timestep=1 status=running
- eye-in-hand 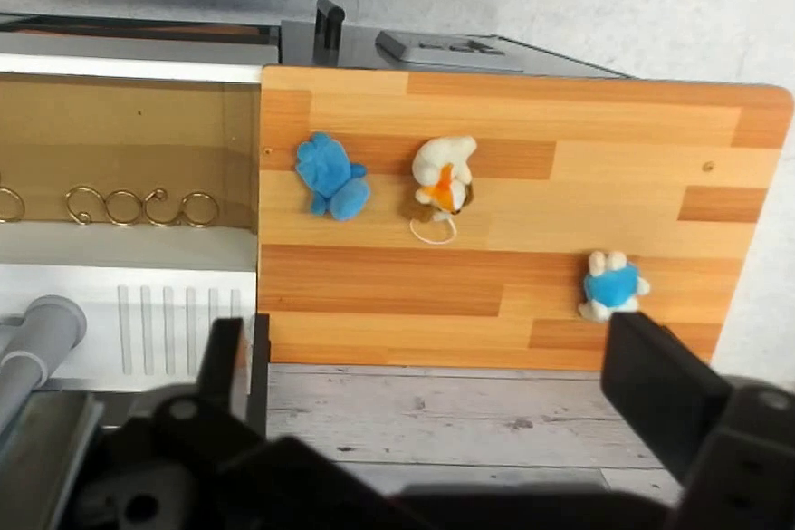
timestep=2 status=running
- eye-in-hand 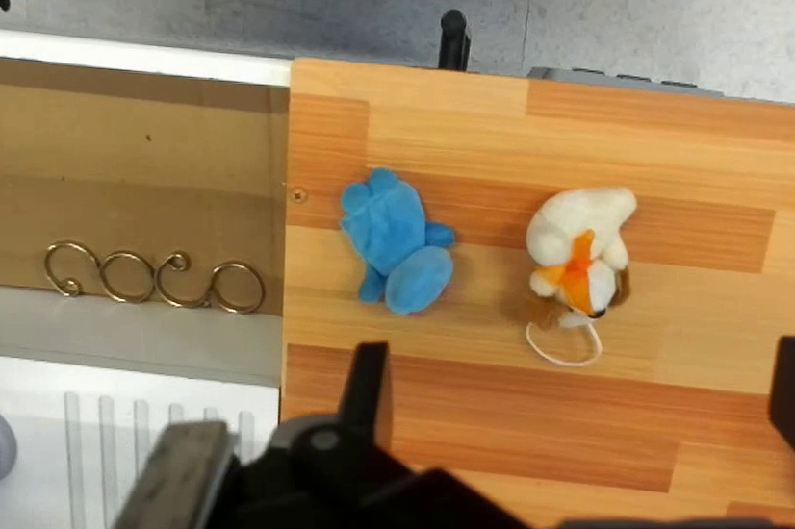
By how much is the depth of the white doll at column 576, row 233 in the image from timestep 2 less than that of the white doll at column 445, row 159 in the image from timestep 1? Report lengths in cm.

17.2

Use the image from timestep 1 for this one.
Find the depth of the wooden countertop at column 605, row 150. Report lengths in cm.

52.3

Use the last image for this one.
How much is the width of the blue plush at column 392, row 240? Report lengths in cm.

4.6

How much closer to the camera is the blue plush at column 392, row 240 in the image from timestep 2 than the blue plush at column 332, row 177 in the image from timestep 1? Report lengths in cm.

17.1

